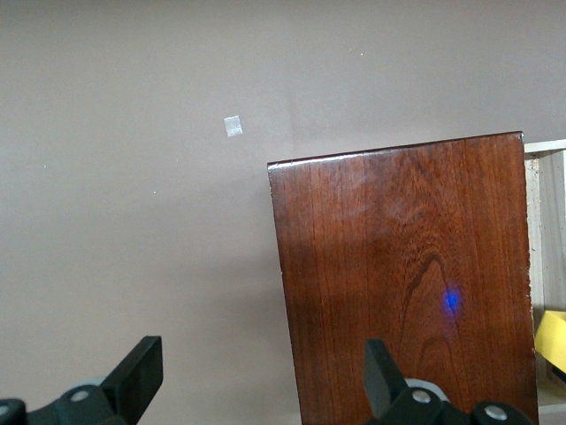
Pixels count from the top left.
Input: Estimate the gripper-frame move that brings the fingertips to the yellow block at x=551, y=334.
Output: right by 31.7 cm / down by 9.4 cm / forward by 22.2 cm
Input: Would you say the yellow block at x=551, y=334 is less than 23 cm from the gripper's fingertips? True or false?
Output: false
